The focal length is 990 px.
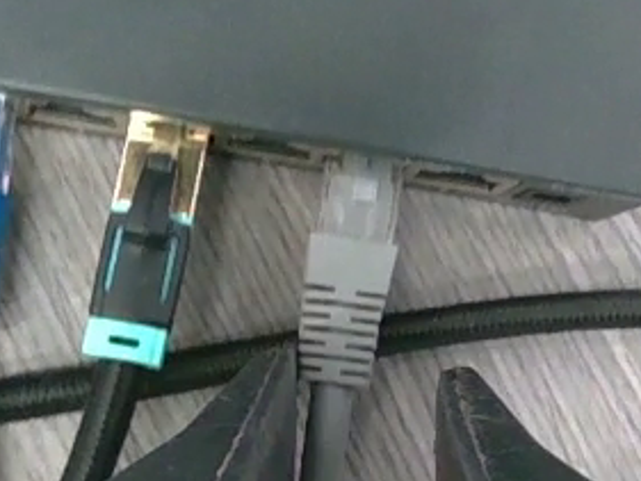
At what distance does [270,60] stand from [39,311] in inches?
2.15

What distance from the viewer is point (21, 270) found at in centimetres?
15.7

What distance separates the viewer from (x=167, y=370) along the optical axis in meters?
0.149

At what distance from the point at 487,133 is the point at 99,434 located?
7.0 cm

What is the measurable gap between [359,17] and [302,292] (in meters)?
0.045

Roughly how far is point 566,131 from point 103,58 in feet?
0.216

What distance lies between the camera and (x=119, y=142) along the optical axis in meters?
0.159

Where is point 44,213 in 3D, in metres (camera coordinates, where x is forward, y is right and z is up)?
(0.159, -0.043, 0.004)

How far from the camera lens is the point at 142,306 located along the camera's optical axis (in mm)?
139

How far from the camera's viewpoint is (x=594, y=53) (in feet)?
0.472

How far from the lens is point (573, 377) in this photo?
164 millimetres

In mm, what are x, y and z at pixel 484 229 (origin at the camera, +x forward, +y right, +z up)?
(165, 28, 2)

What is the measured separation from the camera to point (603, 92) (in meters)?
0.143

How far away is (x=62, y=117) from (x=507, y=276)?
7.5 cm

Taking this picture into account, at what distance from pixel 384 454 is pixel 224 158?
0.179 ft

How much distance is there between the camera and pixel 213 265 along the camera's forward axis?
0.525ft

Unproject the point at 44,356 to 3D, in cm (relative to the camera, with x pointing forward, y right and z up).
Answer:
(15.6, -4.3, -1.8)

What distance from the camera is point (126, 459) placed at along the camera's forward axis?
0.155 m
